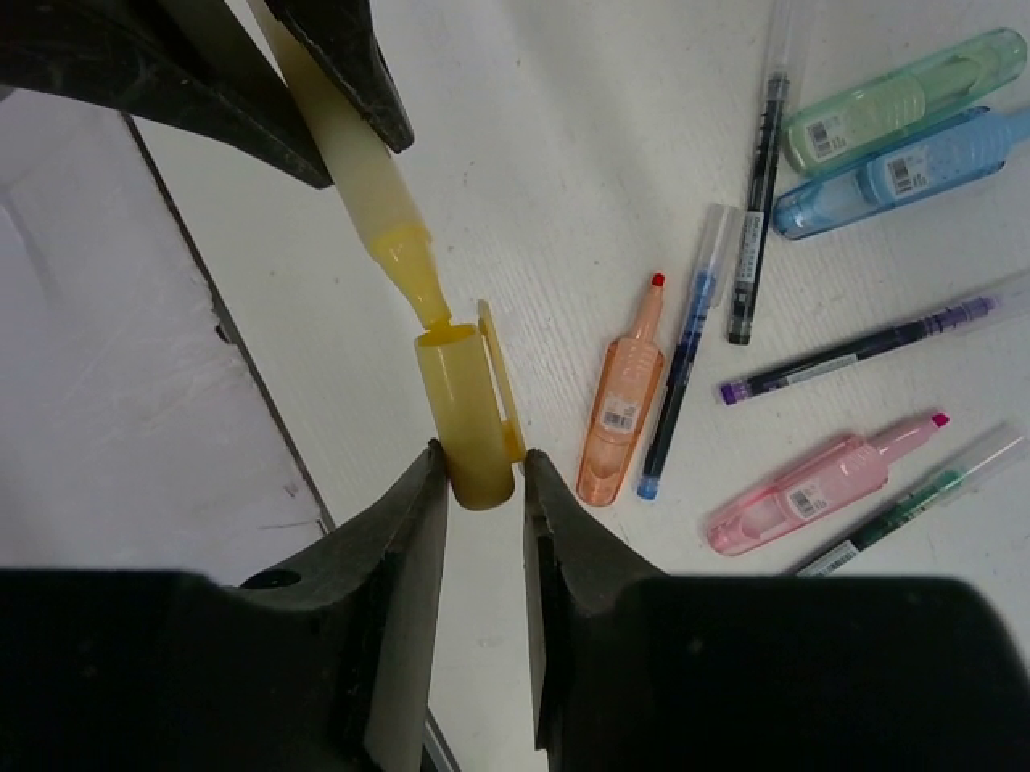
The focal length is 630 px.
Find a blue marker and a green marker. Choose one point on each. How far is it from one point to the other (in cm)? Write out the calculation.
Blue marker: pixel (963, 148), depth ≈ 24.1 cm
Green marker: pixel (913, 97), depth ≈ 24.1 cm
Gap in the image plane ≈ 2.8 cm
Depth gap = 24.1 − 24.1 = 0.0 cm
Straight-line distance = √(gap in the image plane² + depth gap²) = √(2.8² + 0.0²) = 2.8 cm
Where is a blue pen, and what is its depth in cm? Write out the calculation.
Location: (725, 221)
Edges: (654, 498), (728, 206)
Apparent size = √((728 − 654)² + (498 − 206)²) = 301 px
Real size ≈ 14.0 cm
Depth = focal length × real size / apparent size = 630 × 14.0 / 301 = 29.3 cm
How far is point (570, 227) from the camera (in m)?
0.30
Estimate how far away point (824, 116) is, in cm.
24.9
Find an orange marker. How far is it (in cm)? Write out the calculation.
Location: (634, 362)
Edges: (601, 381), (652, 397)
Apparent size = √((652 − 601)² + (397 − 381)²) = 53 px
Real size ≈ 2.5 cm
Depth = focal length × real size / apparent size = 630 × 2.5 / 53 = 29.7 cm
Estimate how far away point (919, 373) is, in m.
0.27
